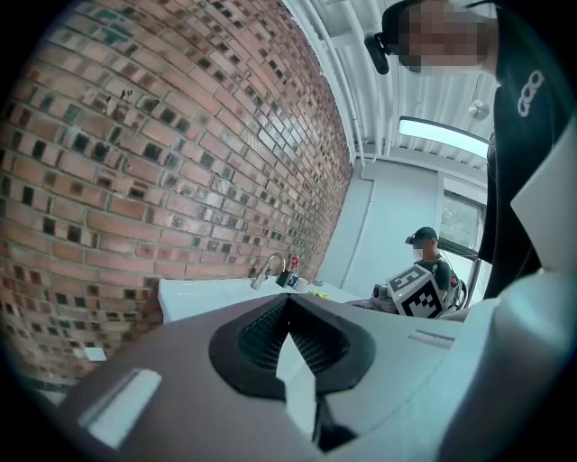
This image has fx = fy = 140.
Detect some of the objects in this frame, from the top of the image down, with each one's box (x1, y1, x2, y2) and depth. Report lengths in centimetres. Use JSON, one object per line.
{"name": "silver faucet", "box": [251, 253, 286, 291], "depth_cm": 76.9}
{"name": "red bottle", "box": [288, 255, 299, 287], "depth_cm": 107.0}

